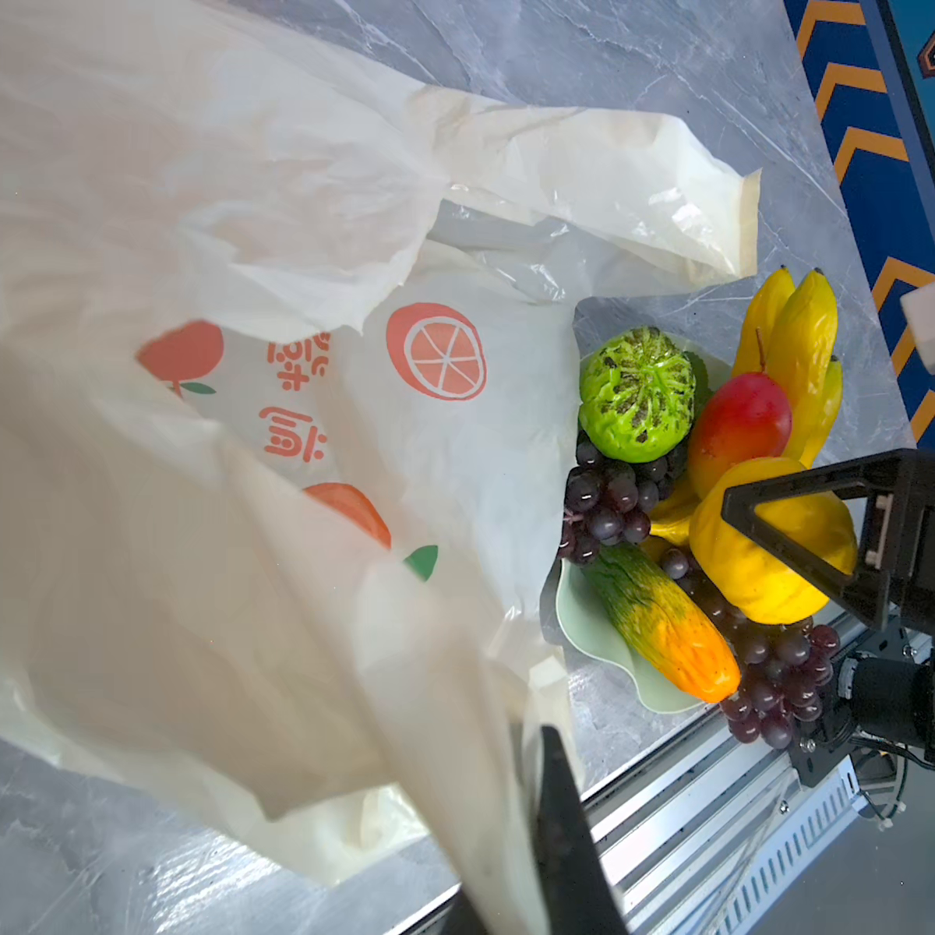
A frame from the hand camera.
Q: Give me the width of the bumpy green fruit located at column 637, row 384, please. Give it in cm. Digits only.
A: 6.6
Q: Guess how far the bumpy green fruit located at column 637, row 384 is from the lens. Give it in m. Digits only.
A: 0.278
